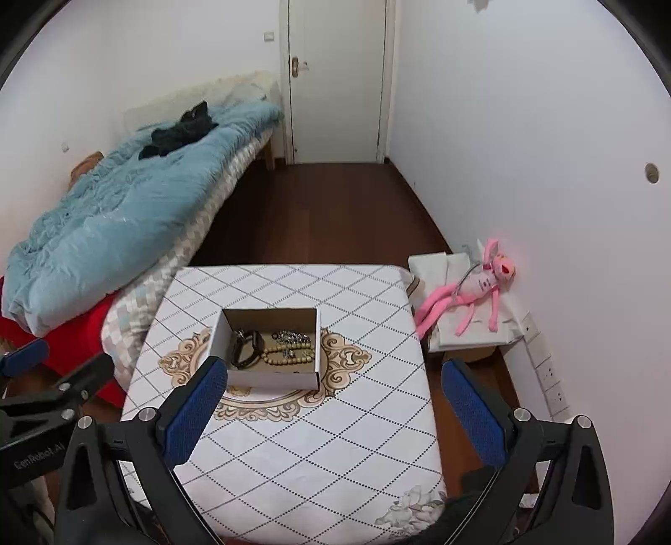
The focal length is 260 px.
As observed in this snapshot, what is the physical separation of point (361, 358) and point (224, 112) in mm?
1932

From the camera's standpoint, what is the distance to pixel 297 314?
43.2 centimetres

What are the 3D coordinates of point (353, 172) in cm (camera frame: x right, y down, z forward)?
(17.0, -95.0, 204.4)

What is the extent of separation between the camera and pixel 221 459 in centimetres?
30.1

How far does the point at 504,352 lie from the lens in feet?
2.573

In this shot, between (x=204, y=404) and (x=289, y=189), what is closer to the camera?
(x=204, y=404)

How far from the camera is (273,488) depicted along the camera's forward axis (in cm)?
27.8

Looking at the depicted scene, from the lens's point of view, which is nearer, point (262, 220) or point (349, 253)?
point (349, 253)

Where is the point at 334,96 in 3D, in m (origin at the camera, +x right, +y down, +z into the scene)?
(0.007, -1.565, 1.727)

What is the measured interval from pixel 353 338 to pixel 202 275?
387 millimetres

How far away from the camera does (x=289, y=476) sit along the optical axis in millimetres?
294

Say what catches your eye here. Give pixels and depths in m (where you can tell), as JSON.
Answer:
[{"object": "open cardboard box", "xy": [218, 336], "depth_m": 0.400}, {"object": "pink plush toy", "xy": [474, 289], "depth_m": 0.797}, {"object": "white patterned table", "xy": [357, 440], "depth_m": 0.336}, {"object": "black watch band", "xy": [245, 351]}, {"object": "tan bead bracelet", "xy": [289, 356]}]

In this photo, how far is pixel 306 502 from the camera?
0.266 metres

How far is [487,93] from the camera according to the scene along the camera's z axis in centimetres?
66.7

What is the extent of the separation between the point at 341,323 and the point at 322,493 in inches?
12.01

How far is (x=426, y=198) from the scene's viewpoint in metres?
1.464

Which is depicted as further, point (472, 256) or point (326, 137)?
point (326, 137)

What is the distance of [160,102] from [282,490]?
2.590m
